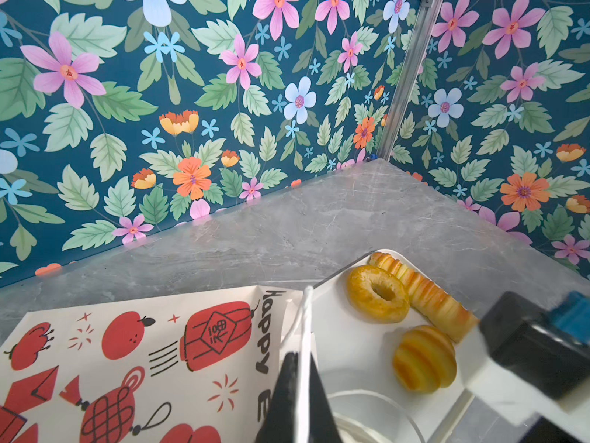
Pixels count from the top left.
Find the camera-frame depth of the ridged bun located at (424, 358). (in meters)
0.293 meters
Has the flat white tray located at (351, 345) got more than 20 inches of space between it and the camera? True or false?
false
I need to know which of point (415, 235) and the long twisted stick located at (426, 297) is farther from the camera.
point (415, 235)
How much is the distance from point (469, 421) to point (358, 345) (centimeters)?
14.6 centimeters
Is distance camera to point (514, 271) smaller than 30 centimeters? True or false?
false
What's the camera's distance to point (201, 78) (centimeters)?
40.6 centimeters
